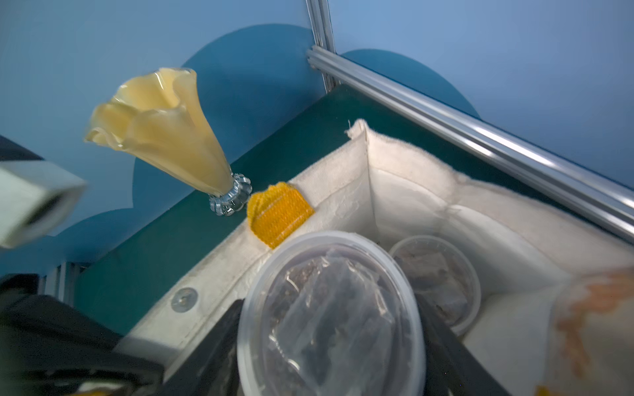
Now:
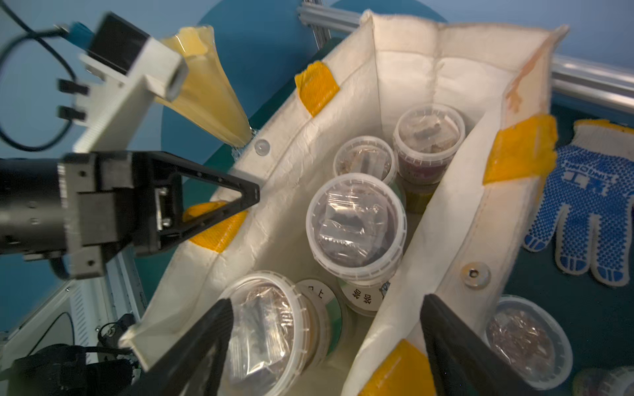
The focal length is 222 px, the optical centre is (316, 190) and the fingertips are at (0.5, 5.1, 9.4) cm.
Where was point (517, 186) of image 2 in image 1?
out of view
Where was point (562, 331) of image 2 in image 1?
out of view
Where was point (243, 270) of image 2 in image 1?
out of view
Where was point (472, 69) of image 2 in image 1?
[502, 234]
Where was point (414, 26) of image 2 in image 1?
[423, 161]
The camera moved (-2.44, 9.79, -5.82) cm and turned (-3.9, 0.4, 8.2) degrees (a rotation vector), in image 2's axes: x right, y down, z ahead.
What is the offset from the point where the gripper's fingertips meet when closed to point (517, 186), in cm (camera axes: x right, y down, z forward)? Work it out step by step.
In image 1: out of view, so can't triangulate
Depth: about 13.5 cm
Right of the camera = (x - centre x) * depth / focal length = (517 - 316) * 13.5 / 222 = 12.2 cm
Down from the camera = (y - centre y) * depth / focal length = (186 - 190) * 13.5 / 222 = -0.2 cm
From the fingertips = (right, down, depth) - fingertips = (12.2, -0.2, 13.5) - (0.5, 5.1, 9.4) = (11.7, -5.3, 4.1) cm
Between the fingers? no
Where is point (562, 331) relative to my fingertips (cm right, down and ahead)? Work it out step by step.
In image 1: out of view, so can't triangulate
Depth: about 20.5 cm
Right of the camera: about 22.8 cm
Down from the camera: about 12.2 cm
From the fingertips = (right, down, depth) - fingertips = (22.8, 12.2, 20.5) - (0.5, 5.1, 9.4) = (22.3, 7.1, 11.1) cm
Between the fingers? no
